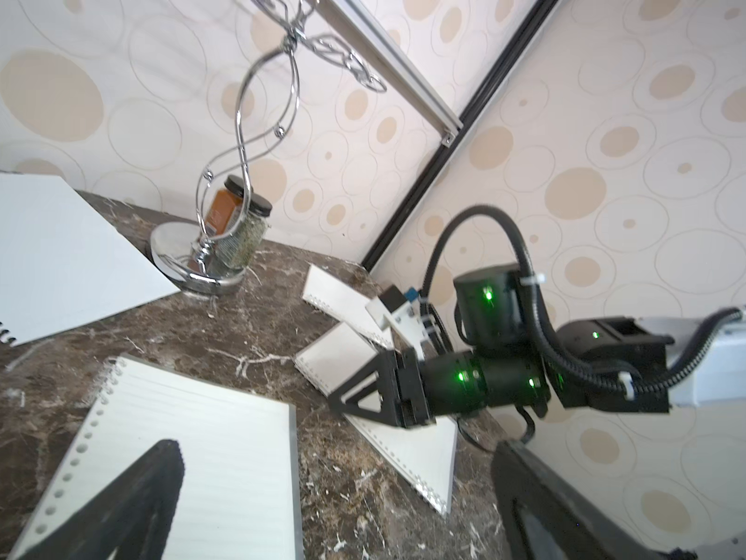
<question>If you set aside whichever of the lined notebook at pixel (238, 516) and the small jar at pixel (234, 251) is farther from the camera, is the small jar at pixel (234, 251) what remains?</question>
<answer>no</answer>
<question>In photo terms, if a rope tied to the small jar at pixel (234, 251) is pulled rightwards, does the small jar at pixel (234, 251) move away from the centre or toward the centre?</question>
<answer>toward the centre</answer>
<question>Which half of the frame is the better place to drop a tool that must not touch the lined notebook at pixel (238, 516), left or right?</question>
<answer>right</answer>
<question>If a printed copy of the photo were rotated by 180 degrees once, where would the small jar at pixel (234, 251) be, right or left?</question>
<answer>right</answer>
